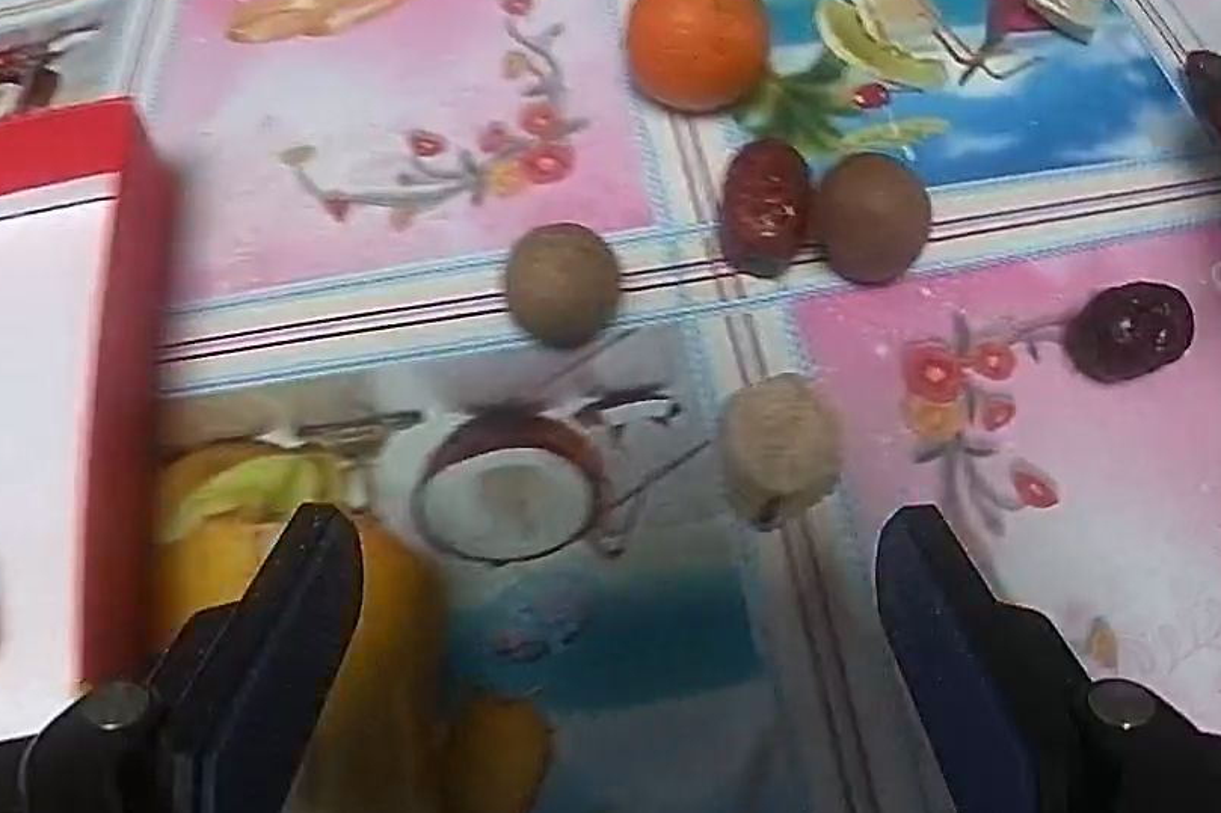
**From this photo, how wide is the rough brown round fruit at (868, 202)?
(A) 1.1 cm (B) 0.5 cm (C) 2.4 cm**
C

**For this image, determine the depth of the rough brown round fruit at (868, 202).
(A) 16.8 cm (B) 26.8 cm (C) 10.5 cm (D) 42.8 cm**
A

